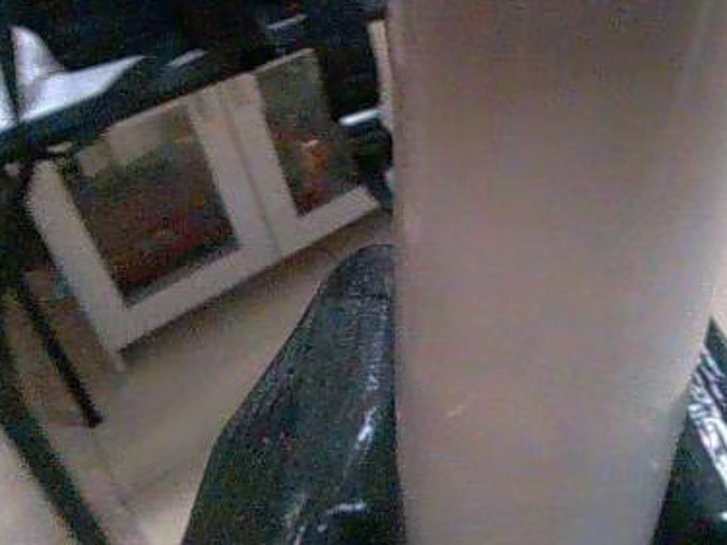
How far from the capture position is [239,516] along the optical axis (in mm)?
60

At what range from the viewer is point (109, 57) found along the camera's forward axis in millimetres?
577

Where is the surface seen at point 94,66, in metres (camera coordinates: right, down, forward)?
(-0.197, -0.151, 0.584)

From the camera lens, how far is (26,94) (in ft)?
1.876

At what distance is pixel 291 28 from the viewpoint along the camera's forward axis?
0.535 m

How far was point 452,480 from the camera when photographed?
0.062 metres

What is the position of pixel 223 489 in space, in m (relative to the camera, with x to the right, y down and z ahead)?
(-0.010, 0.016, 0.063)

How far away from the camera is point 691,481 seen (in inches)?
2.25

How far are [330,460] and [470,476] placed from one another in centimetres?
1.1

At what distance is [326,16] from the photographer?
20.06 inches

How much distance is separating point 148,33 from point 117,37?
2.5 cm

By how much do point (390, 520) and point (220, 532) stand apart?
0.50 inches

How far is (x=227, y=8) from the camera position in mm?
509

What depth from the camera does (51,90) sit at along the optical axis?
1.850 feet

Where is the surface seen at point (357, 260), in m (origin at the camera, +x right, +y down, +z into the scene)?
(0.000, -0.001, 0.079)
